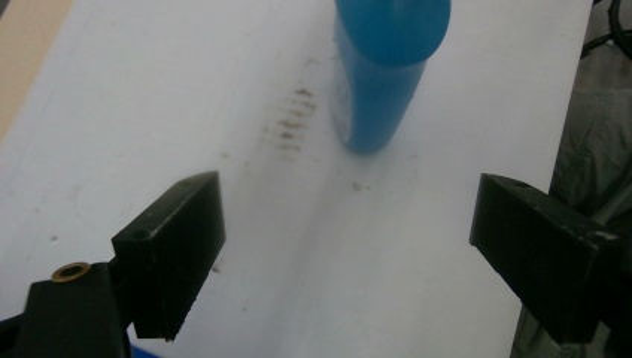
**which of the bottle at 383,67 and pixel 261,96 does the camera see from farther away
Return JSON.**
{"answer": "pixel 261,96"}

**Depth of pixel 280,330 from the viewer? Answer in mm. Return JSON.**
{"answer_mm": 273}

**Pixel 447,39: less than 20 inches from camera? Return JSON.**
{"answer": true}

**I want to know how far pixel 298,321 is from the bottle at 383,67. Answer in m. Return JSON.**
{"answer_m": 0.217}

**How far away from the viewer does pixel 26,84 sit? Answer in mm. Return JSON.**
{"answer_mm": 328}

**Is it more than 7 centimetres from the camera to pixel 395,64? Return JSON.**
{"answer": true}

